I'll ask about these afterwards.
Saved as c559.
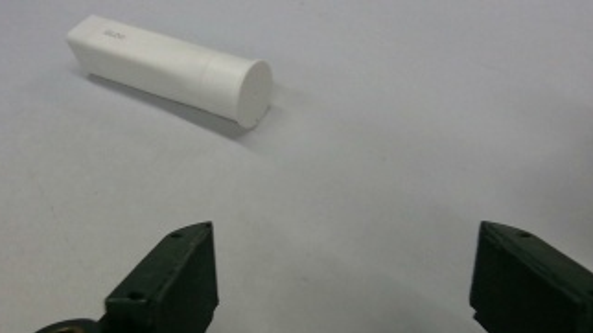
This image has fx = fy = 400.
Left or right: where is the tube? Left
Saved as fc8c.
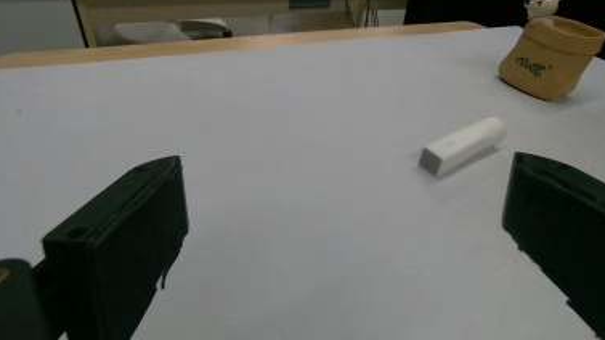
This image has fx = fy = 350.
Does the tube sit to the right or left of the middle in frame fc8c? Right
